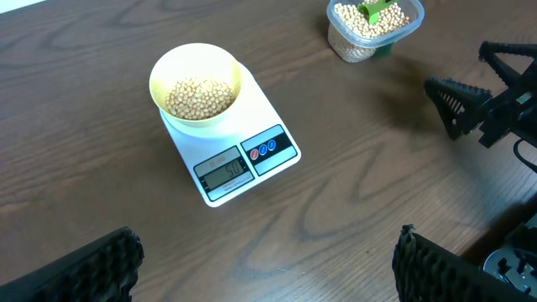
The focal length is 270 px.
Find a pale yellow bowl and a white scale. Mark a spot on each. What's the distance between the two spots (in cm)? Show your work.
Pale yellow bowl: pixel (200, 59), depth ≈ 37.9 cm
White scale: pixel (236, 153), depth ≈ 38.0 cm
Gap in the image plane ≈ 14.0 cm
Depth gap = 38.0 - 37.9 = 0.1 cm
Straight-line distance = √(gap in the image plane² + depth gap²) = √(14.0² + 0.1²) = 14.0 cm
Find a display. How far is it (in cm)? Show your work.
Pixel: (230, 170)
Edges: (206, 183), (240, 165)
Size in the image = √((240 - 206)² + (183 - 165)²) = 38 px
Physical size ≈ 5.1 cm
Depth = focal length · physical size / size in the image = 270 · 5.1 / 38 = 36.2 cm
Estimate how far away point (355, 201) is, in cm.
39.2
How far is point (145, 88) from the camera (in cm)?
42.8
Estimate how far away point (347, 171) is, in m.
0.408
